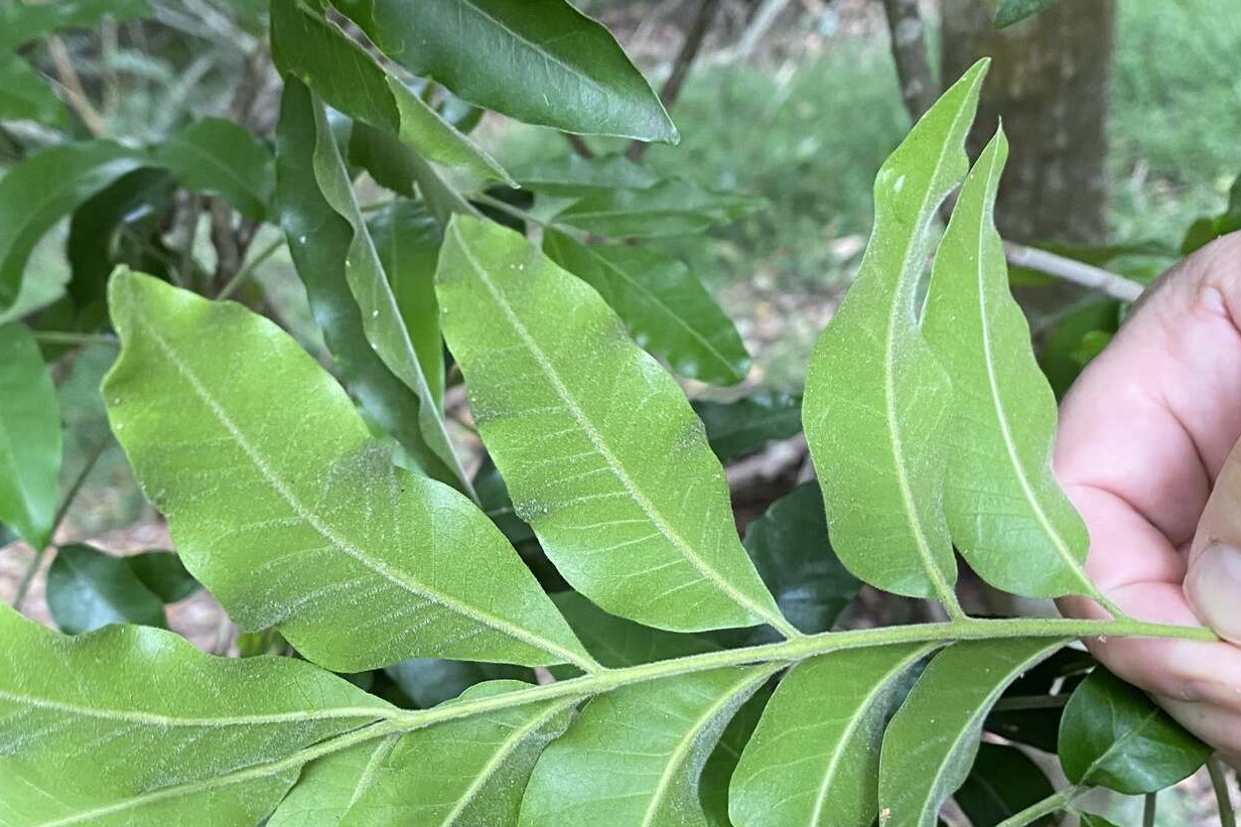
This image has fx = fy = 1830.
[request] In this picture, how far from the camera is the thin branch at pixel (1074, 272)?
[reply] roughly 54.4 centimetres
